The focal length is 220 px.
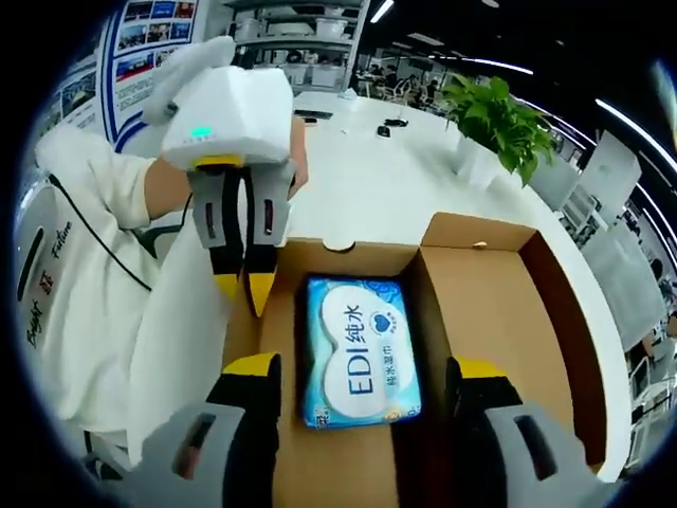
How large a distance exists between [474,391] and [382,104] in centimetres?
155.2

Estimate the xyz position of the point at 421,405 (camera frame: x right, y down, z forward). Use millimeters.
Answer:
(53, 121, 148)

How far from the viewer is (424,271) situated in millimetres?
191

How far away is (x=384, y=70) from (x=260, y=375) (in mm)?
5707

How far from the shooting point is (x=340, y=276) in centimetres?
21.6

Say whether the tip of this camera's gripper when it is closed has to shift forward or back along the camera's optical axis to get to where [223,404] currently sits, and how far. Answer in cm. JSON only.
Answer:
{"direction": "back", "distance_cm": 7.6}

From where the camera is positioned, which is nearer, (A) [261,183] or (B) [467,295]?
(A) [261,183]

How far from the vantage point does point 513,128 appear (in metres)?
0.383

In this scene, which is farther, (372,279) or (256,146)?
(372,279)

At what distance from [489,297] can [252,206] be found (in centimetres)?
21.0

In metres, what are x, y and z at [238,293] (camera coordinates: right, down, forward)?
(-0.085, 0.026, 0.143)

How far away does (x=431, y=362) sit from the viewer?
16.0cm

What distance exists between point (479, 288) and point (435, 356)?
7.4 centimetres

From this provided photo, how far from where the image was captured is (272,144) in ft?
0.295

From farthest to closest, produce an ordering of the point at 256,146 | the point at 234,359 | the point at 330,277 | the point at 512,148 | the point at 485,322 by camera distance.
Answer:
the point at 512,148 > the point at 330,277 > the point at 485,322 > the point at 234,359 > the point at 256,146

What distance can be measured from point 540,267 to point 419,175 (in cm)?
40.0

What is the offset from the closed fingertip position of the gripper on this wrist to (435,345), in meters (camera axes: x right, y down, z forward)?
(0.051, 0.014, 0.032)

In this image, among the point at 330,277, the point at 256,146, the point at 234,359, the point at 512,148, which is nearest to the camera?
the point at 256,146

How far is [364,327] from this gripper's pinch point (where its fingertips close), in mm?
46

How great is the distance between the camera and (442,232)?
0.640ft

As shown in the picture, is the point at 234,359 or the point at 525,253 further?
the point at 525,253

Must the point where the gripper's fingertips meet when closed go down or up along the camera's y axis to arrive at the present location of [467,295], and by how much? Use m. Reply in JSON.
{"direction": "up", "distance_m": 0.023}

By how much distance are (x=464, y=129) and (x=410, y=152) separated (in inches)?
7.55

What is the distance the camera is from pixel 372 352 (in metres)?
0.160

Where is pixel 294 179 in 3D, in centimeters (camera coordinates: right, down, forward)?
(-4.5, -5.7, 15.0)

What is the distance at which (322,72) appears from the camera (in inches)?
64.62

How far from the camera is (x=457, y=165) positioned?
58.5cm
